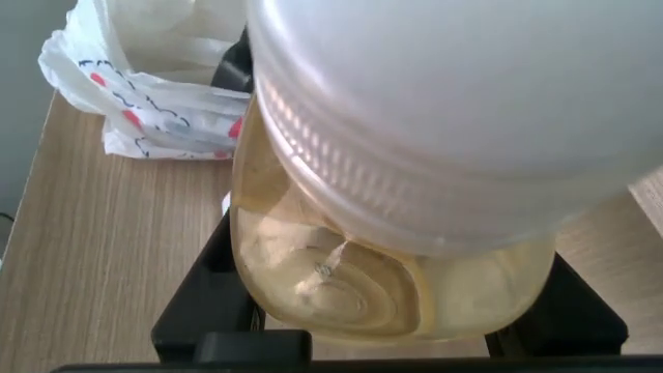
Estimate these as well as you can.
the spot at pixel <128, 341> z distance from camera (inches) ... 8.9
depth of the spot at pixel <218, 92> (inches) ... 10.9
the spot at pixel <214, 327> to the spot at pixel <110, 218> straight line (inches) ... 9.5
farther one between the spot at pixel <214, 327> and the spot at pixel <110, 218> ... spot at pixel <110, 218>
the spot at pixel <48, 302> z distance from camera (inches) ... 8.5
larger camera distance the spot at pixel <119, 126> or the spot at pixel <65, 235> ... spot at pixel <119, 126>
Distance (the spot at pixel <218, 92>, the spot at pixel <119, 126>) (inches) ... 3.6
